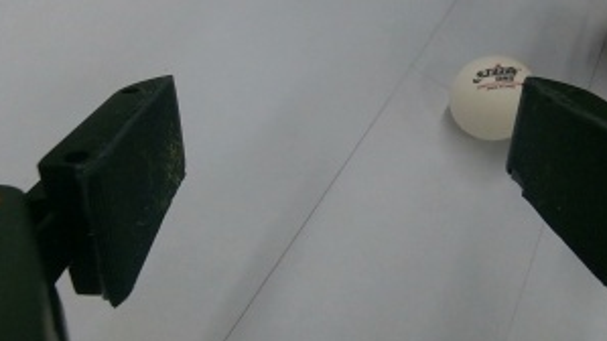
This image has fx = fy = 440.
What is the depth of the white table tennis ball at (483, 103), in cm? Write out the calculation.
True size ≈ 3.7 cm
Endpoints: (475, 134), (497, 56)
Size in pixels = sqrt((497 - 475)^2 + (134 - 56)^2) = 81 px
Depth = focal length * true size / size in pixels = 440 * 3.7 / 81 = 20.1 cm
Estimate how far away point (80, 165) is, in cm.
6.2
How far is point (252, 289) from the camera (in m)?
0.165
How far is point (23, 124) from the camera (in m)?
0.183
